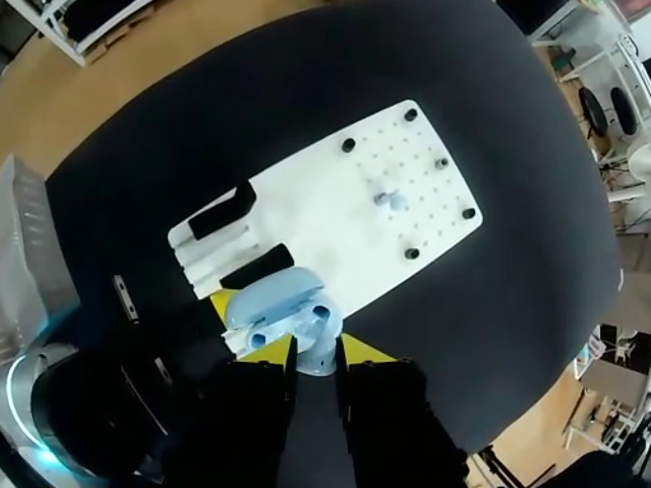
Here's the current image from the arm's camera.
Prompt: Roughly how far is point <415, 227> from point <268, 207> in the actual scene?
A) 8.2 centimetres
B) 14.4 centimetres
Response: B

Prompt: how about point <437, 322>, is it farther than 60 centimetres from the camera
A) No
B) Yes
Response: A

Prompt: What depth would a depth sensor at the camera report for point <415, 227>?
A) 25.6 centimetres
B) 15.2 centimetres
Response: A

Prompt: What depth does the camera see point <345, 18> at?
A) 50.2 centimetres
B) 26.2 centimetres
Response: B

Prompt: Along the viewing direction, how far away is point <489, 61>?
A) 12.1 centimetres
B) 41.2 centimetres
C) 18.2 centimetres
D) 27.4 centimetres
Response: D

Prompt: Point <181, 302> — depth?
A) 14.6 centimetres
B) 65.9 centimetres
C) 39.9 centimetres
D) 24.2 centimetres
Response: D

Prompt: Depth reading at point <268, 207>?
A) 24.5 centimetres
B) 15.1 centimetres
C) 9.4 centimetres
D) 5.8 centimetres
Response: A

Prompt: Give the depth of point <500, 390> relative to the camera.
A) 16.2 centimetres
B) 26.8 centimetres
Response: B

